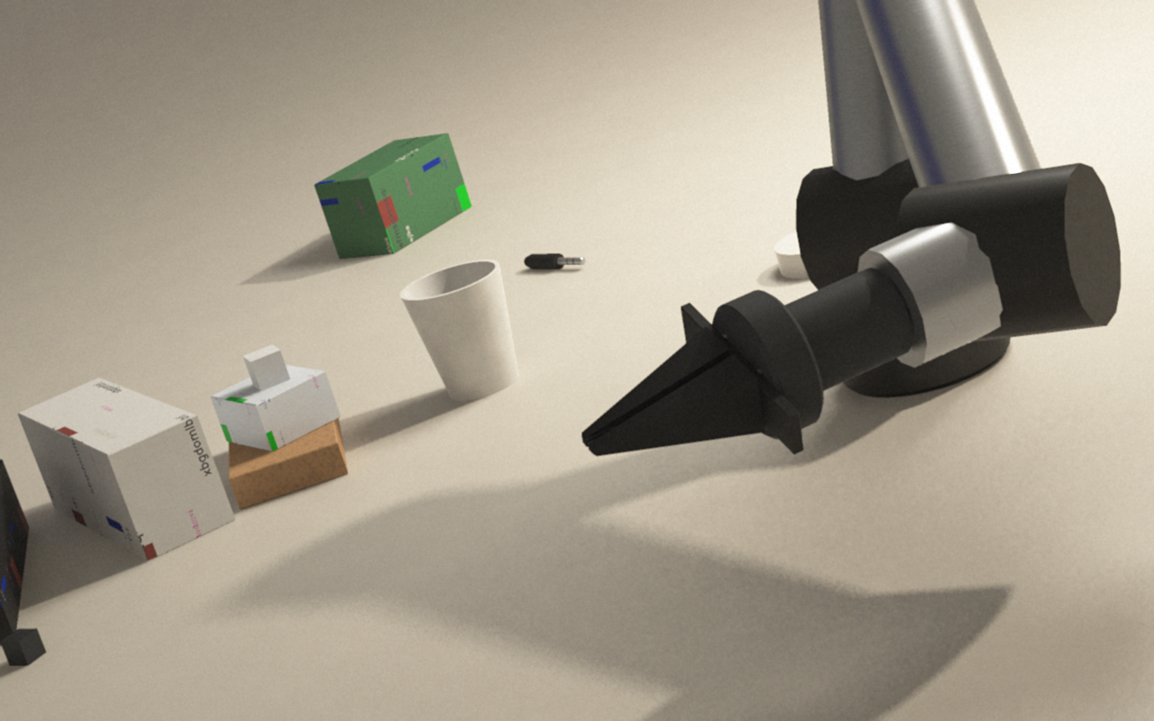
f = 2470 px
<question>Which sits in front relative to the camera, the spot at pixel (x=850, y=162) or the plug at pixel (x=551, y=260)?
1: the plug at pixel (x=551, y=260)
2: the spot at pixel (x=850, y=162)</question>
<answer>2</answer>
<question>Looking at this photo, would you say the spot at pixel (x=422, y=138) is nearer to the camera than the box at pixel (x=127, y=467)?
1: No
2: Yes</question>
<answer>1</answer>
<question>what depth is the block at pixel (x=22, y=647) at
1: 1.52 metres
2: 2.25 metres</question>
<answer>1</answer>
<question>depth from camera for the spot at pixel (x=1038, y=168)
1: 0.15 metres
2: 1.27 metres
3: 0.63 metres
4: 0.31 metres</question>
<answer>2</answer>
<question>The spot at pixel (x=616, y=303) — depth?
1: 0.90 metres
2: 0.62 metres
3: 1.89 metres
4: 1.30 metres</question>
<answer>3</answer>
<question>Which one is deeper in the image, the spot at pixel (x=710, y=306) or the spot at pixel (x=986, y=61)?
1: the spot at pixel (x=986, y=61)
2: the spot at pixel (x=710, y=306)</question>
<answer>2</answer>
